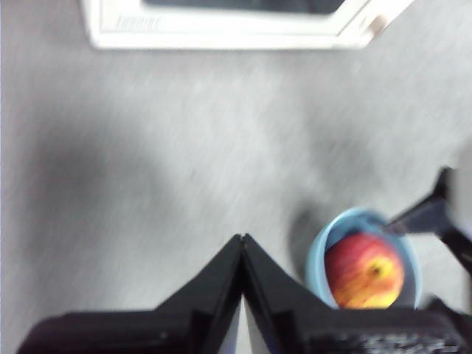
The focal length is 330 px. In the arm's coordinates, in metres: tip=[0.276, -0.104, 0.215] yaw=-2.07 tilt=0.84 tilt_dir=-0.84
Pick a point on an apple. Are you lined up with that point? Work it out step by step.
Apple: at (364, 267)
Spot straight below the gripper: (163, 299)
Gap right in the picture ~ 0.179 m
Gap up in the picture ~ 0.029 m
Picture right, in the arm's axes = (cos(yaw), sin(yaw)) = (cos(-2.07), sin(-2.07)) = (-0.479, -0.878)
Picture up, in the arm's axes = (-sin(yaw), cos(yaw)) = (0.878, -0.479)
Move = gap right * picture right + gap up * picture up = 0.179 * (-0.479, -0.878) + 0.029 * (0.878, -0.479) = (-0.060, -0.171) m
Goal = tip + move = (0.276, -0.104) + (-0.060, -0.171) = (0.216, -0.275) m
Distance to move = sqrt((-0.060)**2 + (-0.171)**2) = 0.181 m
Lined up (within 0.02 m)? 0.181 >= 0.02, so no
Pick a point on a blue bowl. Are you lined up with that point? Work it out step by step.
Blue bowl: at (356, 220)
Spot straight below the gripper: (163, 299)
Gap right in the picture ~ 0.186 m
Gap up in the picture ~ 0.079 m
Picture right, in the arm's axes = (cos(yaw), sin(yaw)) = (cos(-2.07), sin(-2.07)) = (-0.479, -0.878)
Picture up, in the arm's axes = (-sin(yaw), cos(yaw)) = (0.878, -0.479)
Move = gap right * picture right + gap up * picture up = 0.186 * (-0.479, -0.878) + 0.079 * (0.878, -0.479) = (-0.020, -0.201) m
Goal = tip + move = (0.276, -0.104) + (-0.020, -0.201) = (0.256, -0.305) m
Distance to move = sqrt((-0.020)**2 + (-0.201)**2) = 0.202 m
Lined up (within 0.02 m)? 0.202 >= 0.02, so no
